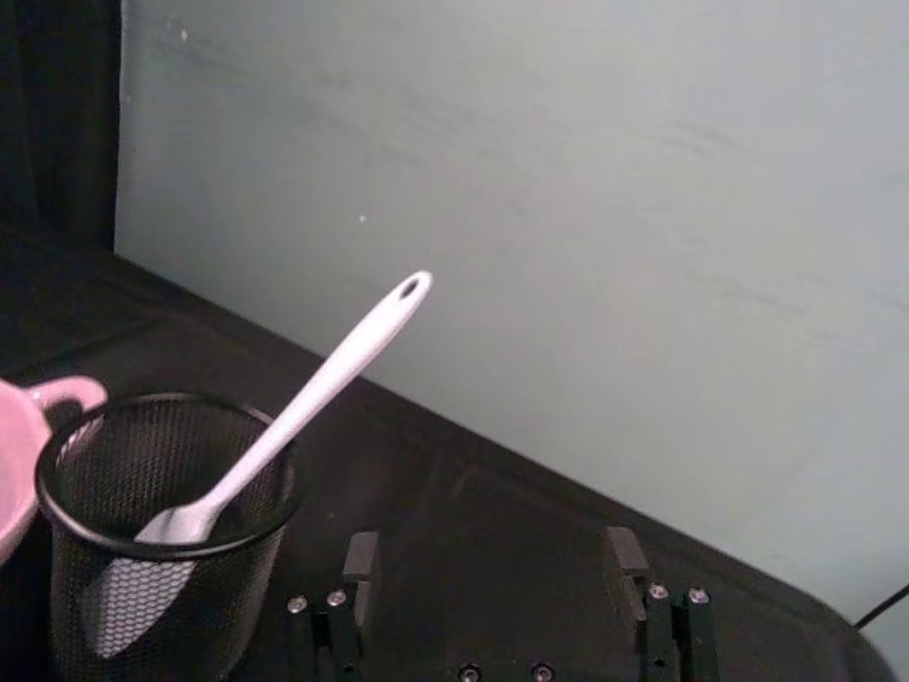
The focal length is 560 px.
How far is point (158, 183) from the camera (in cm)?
86.2
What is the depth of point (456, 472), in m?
0.419
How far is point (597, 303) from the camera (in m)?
0.716
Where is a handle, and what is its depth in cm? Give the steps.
Location: (367, 340)
Edges: (204, 502), (431, 275)
Size in pixels = √((431 - 204)² + (502 - 275)²) = 321 px
True size ≈ 13.9 cm
Depth = focal length · true size / size in pixels = 560 · 13.9 / 321 = 24.2 cm
